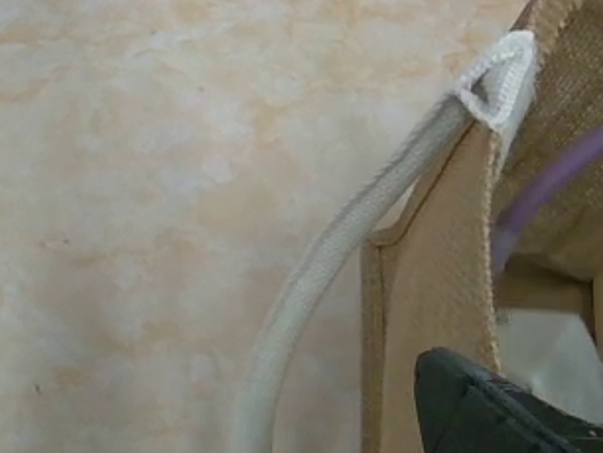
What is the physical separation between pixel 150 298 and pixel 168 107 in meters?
0.138

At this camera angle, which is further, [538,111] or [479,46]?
[479,46]

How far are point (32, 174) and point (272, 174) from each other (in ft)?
0.494

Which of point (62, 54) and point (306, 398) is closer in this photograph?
point (306, 398)

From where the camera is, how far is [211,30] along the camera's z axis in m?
0.546

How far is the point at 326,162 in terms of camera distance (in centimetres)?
50.7

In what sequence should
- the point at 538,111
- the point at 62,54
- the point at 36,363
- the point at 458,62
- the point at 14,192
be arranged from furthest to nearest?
the point at 458,62
the point at 62,54
the point at 14,192
the point at 36,363
the point at 538,111

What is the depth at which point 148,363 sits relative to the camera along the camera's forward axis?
0.416 meters

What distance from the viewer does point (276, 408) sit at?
416 mm

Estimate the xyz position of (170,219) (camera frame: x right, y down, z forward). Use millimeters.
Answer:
(-80, -4, 463)

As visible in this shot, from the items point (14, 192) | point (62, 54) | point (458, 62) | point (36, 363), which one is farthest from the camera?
point (458, 62)

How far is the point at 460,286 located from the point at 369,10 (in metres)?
0.402

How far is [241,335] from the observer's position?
1.428 ft

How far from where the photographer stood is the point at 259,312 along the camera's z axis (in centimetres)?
44.5

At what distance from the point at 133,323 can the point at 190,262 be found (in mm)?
51

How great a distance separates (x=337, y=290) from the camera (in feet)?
1.512

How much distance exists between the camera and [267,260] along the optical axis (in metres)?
0.463

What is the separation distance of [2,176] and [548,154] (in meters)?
0.307

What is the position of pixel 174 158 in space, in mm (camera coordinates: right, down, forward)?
(-81, -43, 486)

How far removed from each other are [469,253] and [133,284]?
10.36 inches

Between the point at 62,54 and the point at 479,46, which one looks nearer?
the point at 62,54

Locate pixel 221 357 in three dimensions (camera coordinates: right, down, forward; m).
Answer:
(-0.045, 0.073, 0.426)

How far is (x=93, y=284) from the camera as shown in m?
0.432
